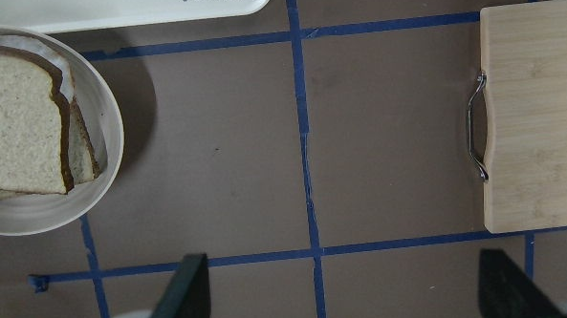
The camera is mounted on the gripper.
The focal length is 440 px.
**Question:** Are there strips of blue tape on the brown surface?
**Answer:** Yes, blue tape runs across the surface in a grid of lines.

**Question:** Need the left-right offset of the plate near column 107, row 150 wrt the fingertips. No need to be exact.
**Answer:** It comes to 22 centimetres left.

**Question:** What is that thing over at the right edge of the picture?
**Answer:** It is a light wooden board with a metal handle.

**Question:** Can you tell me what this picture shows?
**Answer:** It shows a brown surface marked with blue tape, with slices of bread in a round white dish on the left, a wooden board with a metal handle on the right, part of a white tray at the top and dark gripper fingers at the bottom.

